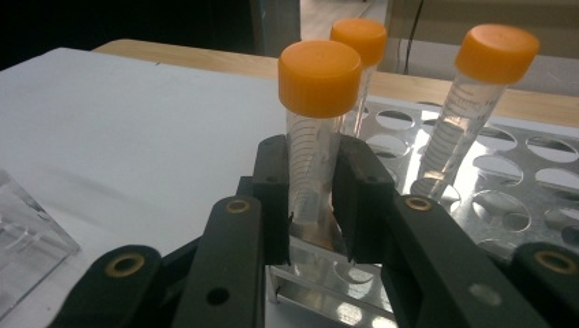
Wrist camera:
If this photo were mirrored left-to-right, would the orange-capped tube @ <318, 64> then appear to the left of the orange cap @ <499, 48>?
no
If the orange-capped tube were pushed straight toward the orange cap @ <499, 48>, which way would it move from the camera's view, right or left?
right
